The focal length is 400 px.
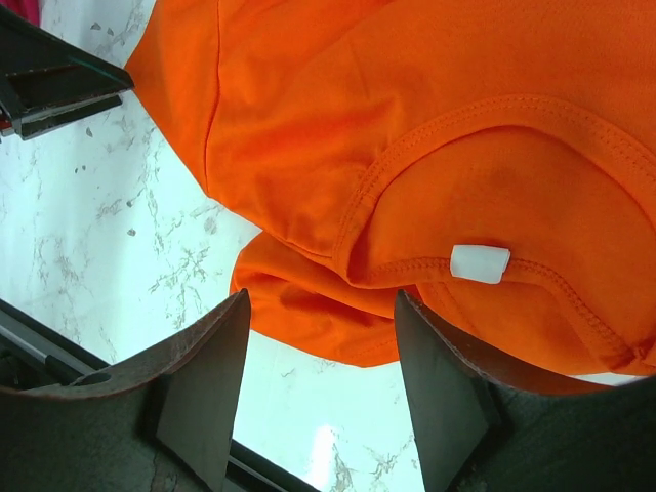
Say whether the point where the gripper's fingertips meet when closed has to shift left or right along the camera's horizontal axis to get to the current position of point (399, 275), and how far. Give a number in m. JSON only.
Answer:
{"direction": "right", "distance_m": 0.039}

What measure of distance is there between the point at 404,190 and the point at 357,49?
78 mm

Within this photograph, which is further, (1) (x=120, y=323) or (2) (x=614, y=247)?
(1) (x=120, y=323)

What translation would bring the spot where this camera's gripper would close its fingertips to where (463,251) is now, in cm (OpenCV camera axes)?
(6.7, -1.8, 4.1)

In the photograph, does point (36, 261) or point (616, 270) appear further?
point (36, 261)

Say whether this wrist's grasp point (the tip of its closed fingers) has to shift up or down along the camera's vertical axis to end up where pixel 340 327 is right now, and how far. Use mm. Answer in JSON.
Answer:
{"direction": "down", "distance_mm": 29}

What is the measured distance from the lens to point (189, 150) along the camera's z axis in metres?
0.306

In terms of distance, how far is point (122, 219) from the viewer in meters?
0.362

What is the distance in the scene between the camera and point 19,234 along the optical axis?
0.441 meters

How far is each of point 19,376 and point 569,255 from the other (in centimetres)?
53.6

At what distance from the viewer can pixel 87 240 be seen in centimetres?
38.8

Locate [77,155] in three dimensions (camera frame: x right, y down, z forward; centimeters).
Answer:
(-23.9, -8.8, 38.1)

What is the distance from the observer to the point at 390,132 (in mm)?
212

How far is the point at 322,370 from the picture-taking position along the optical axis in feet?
0.934

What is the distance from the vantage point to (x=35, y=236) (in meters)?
0.428

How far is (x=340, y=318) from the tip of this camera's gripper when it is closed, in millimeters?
96

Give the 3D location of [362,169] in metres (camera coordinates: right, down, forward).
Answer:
(0.020, -0.044, 0.227)

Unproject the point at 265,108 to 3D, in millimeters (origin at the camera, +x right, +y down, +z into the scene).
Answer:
(-37, -86, 246)

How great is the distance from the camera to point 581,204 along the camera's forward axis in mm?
160

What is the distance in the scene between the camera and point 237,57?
251 millimetres

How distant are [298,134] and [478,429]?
20.6 cm

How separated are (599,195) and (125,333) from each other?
0.385m

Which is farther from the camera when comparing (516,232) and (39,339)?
(39,339)

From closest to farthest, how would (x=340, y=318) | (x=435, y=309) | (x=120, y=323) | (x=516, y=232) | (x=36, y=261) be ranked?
(x=516, y=232)
(x=435, y=309)
(x=340, y=318)
(x=120, y=323)
(x=36, y=261)

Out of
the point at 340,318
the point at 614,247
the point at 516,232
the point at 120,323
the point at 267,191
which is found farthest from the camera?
the point at 120,323

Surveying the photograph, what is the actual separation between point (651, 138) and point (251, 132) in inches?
7.92

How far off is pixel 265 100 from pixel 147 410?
8.55 inches
